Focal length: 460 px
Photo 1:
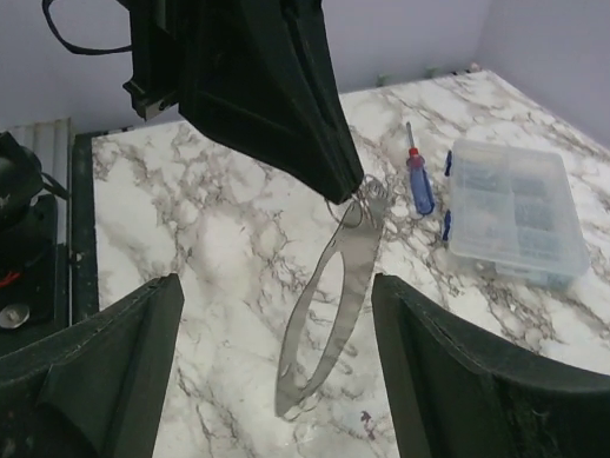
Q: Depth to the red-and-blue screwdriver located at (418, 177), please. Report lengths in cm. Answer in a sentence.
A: Measured from the camera, the red-and-blue screwdriver located at (418, 177) is 59.8 cm away.
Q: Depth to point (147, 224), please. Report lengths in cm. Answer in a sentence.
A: The camera depth at point (147, 224) is 55.1 cm.
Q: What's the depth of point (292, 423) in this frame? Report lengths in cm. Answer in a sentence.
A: As far as I can tell, point (292, 423) is 38.3 cm from the camera.
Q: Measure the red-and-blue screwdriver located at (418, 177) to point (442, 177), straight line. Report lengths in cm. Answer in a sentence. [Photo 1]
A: The distance separating the red-and-blue screwdriver located at (418, 177) and point (442, 177) is roughly 4.7 cm.
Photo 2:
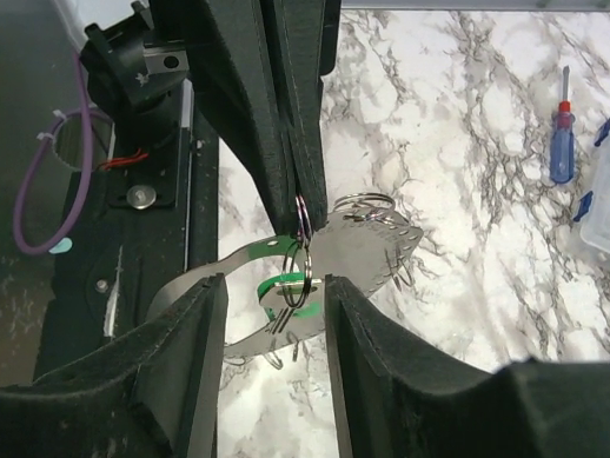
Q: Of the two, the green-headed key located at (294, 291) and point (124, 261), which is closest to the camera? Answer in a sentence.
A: The nearer to the camera, of the green-headed key located at (294, 291) and point (124, 261), is the green-headed key located at (294, 291).
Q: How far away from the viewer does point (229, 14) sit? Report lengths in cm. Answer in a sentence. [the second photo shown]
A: The distance from the camera to point (229, 14) is 13.2 cm.
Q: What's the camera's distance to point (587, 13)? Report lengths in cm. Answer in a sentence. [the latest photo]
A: The camera sees point (587, 13) at a depth of 69.8 cm.
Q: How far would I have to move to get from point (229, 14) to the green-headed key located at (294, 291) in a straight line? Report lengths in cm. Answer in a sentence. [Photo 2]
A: The actual distance between point (229, 14) and the green-headed key located at (294, 291) is close to 9.2 cm.
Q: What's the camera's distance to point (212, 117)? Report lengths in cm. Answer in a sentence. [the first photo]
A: Point (212, 117) is at a depth of 21.0 cm.
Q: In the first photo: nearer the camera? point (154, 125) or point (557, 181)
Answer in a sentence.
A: Between point (557, 181) and point (154, 125), the nearer to the camera turns out to be point (557, 181).
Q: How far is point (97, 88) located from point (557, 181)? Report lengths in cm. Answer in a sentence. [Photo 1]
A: The direct distance between point (97, 88) and point (557, 181) works out to 65.7 cm.
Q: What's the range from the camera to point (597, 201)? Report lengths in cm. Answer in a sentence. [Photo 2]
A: The estimated depth of point (597, 201) from the camera is 47.0 cm.
